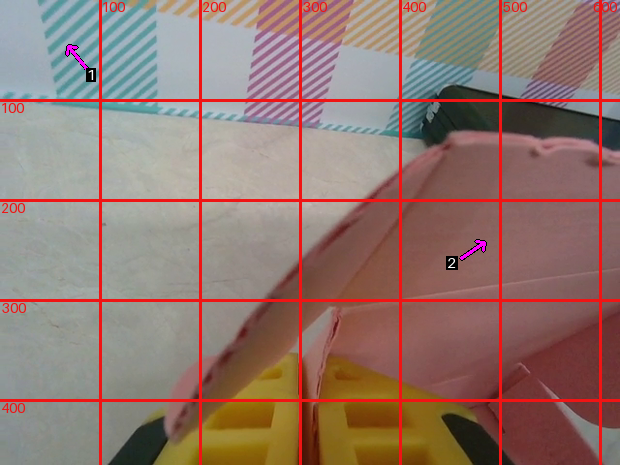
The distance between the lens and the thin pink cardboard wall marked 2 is 74 mm.
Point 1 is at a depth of 321 mm.
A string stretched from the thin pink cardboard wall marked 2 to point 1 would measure 378 mm.
